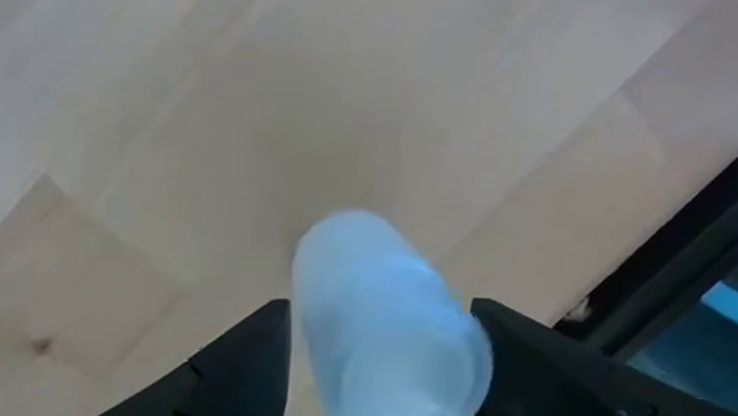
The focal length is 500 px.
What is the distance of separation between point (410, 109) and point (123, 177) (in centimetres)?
7.9

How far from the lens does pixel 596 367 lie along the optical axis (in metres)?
0.073

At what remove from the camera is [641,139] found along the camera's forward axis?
0.158m

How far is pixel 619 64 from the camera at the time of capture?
0.150 metres

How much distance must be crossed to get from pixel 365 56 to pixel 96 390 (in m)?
0.123

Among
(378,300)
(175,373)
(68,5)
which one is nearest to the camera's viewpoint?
(175,373)

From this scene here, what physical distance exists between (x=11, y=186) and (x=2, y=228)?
0.039 ft

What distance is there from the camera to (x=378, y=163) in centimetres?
14.1

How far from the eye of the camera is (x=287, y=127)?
133 millimetres

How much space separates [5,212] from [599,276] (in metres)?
0.177

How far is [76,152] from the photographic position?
0.122 metres

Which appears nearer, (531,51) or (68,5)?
(68,5)

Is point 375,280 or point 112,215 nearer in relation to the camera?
point 375,280

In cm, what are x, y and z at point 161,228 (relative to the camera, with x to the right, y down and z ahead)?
(-5.6, 0.5, 13.2)

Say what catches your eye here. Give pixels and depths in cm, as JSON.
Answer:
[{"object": "whitish bottle", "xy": [390, 333], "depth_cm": 8.7}]

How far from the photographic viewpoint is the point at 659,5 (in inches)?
5.82

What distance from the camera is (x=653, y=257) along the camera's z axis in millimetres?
171

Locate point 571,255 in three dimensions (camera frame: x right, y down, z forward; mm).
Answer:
(64, 16, 164)
